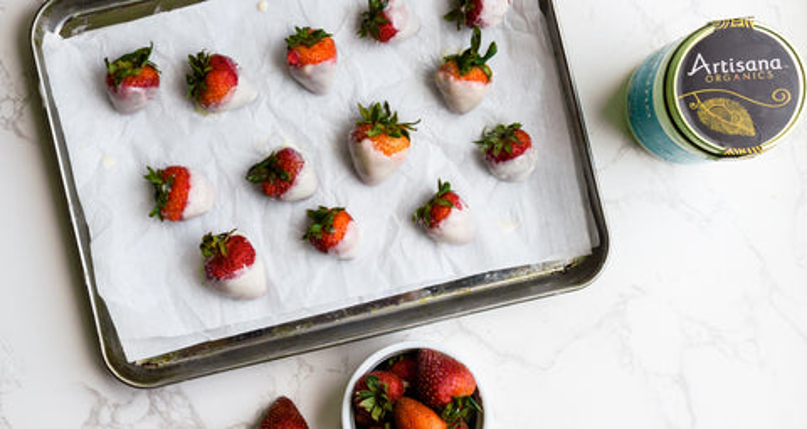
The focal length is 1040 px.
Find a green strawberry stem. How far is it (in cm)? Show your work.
Position in the image: (384, 121)
Edges: (358, 110), (416, 130)
Apparent size = √((416 − 358)² + (130 − 110)²) = 61 px
Real size ≈ 3.4 cm
Depth = focal length × real size / apparent size = 1040 × 3.4 / 61 = 58.0 cm
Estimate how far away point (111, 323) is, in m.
0.599
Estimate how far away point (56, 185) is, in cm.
60.8
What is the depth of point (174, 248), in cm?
59.4
